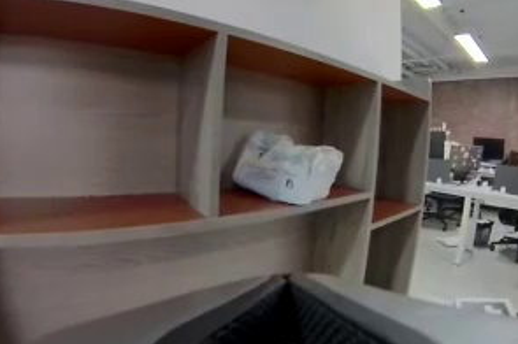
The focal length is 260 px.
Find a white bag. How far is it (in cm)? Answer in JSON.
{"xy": [287, 165], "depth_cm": 36.7}
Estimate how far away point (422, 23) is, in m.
3.135
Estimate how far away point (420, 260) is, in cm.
237.0
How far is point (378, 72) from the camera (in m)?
0.670
